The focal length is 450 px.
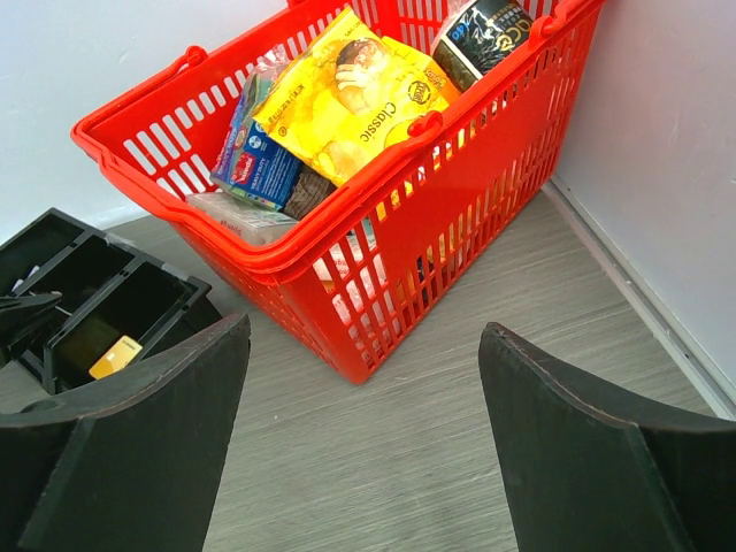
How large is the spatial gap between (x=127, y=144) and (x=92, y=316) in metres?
0.192

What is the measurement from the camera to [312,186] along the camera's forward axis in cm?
45.5

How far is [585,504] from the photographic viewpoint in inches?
3.00

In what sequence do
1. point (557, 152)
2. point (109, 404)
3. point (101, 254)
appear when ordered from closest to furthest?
point (109, 404) < point (557, 152) < point (101, 254)

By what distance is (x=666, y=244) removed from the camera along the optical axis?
41.2 cm

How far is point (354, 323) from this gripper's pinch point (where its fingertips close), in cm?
21.4

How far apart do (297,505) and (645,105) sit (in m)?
0.458

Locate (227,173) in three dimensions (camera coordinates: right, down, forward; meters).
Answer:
(-0.141, -0.101, 0.445)

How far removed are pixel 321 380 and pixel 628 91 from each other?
39.6 cm

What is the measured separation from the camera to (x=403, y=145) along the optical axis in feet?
0.912

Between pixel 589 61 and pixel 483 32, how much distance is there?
10.9cm

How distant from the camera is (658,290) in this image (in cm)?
44.1

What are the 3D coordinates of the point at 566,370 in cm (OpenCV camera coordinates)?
(4.3, 2.1, 9.9)

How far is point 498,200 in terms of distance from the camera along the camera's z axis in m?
0.464

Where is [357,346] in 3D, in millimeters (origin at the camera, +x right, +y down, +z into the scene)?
(-11, 62, 390)

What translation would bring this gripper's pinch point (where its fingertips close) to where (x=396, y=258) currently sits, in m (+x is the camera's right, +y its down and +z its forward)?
(0.024, -0.032, 0.211)

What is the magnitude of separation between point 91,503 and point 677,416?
3.63 inches

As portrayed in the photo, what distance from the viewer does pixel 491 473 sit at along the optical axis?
1.226 feet

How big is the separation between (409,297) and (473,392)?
0.351 ft

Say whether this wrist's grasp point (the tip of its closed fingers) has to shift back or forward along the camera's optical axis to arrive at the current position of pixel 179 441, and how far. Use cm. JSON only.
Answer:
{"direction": "back", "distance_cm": 5.3}

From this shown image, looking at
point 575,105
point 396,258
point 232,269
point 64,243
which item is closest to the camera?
point 396,258

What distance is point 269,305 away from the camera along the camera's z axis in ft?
1.339

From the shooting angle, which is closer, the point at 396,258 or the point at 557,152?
the point at 396,258

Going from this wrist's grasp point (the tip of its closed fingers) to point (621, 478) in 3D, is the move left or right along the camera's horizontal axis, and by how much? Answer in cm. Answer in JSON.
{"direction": "right", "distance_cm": 4.0}

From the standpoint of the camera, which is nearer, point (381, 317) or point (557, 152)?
point (381, 317)

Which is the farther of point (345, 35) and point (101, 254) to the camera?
point (101, 254)

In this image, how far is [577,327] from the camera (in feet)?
1.446
